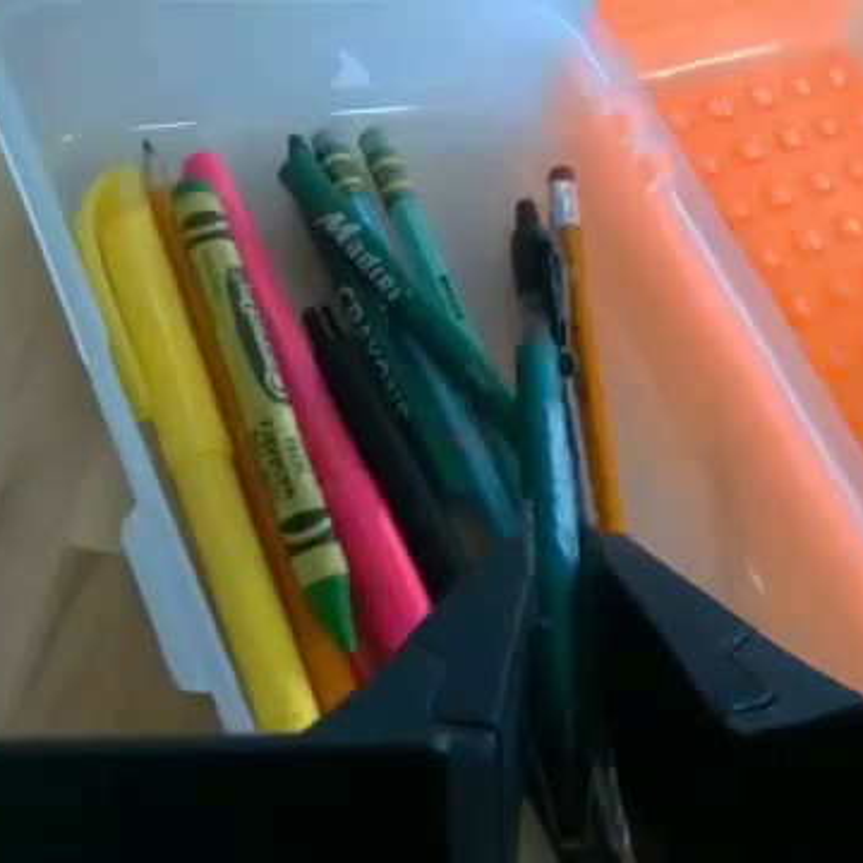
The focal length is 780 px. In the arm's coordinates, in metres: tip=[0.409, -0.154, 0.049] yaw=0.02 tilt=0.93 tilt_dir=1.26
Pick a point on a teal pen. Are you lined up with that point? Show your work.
Teal pen: at (490, 495)
Where the gripper would land if lowered vertically: (434, 643)
Error right in the picture: about 0.005 m
Error up in the picture: about 0.026 m
Picture right, in the arm's axes = (cos(yaw), sin(yaw)) = (cos(0.02), sin(0.02)) = (1.000, 0.020)
Picture up, in the arm's axes = (-sin(yaw), cos(yaw)) = (-0.020, 1.000)
Move = error right * picture right + error up * picture up = 0.005 * (1.000, 0.020) + 0.026 * (-0.020, 1.000) = (0.004, 0.026) m
New position = tip + move = (0.409, -0.154) + (0.004, 0.026) = (0.413, -0.128) m
Length of the move = sqrt(0.004^2 + 0.026^2) = 0.026 m
Lined up (within 0.02 m)? 0.026 >= 0.02, so no
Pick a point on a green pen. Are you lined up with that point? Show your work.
Green pen: at (339, 231)
Where the gripper would land if lowered vertically: (434, 643)
Error right in the picture: about -0.029 m
Error up in the picture: about 0.079 m
Picture right, in the arm's axes = (cos(yaw), sin(yaw)) = (cos(0.02), sin(0.02)) = (1.000, 0.020)
Picture up, in the arm's axes = (-sin(yaw), cos(yaw)) = (-0.020, 1.000)
Move = error right * picture right + error up * picture up = -0.029 * (1.000, 0.020) + 0.079 * (-0.020, 1.000) = (-0.031, 0.078) m
New position = tip + move = (0.409, -0.154) + (-0.031, 0.078) = (0.378, -0.076) m
Length of the move = sqrt((-0.031)^2 + 0.078^2) = 0.084 m
Lined up (within 0.02 m)? 0.084 >= 0.02, so no
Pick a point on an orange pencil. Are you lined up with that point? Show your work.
Orange pencil: at (324, 660)
Where the gripper would land if lowered vertically: (434, 643)
Error right in the picture: about -0.022 m
Error up in the picture: about -0.006 m
Picture right, in the arm's axes = (cos(yaw), sin(yaw)) = (cos(0.02), sin(0.02)) = (1.000, 0.020)
Picture up, in the arm's axes = (-sin(yaw), cos(yaw)) = (-0.020, 1.000)
Move = error right * picture right + error up * picture up = -0.022 * (1.000, 0.020) + (-0.006) * (-0.020, 1.000) = (-0.022, -0.006) m
New position = tip + move = (0.409, -0.154) + (-0.022, -0.006) = (0.387, -0.160) m
Length of the move = sqrt((-0.022)^2 + (-0.006)^2) = 0.023 m
Lined up (within 0.02 m)? 0.023 >= 0.02, so no
